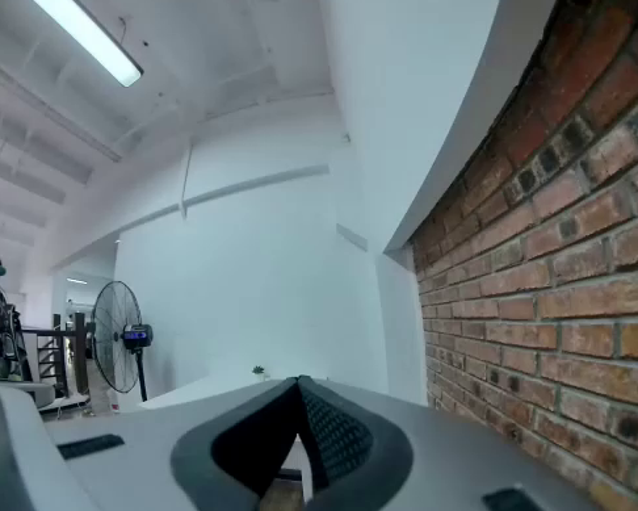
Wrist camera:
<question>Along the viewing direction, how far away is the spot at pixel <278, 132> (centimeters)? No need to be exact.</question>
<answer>147 centimeters</answer>
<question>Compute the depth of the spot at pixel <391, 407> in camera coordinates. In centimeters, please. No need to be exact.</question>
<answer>7 centimeters</answer>
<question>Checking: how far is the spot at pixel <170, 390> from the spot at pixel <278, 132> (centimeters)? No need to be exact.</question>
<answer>218 centimeters</answer>
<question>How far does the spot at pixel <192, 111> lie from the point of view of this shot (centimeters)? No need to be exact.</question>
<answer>160 centimeters</answer>
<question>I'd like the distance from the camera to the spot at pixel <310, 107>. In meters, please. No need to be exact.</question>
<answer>1.52 meters</answer>
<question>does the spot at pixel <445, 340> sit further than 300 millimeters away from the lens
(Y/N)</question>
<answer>Y</answer>
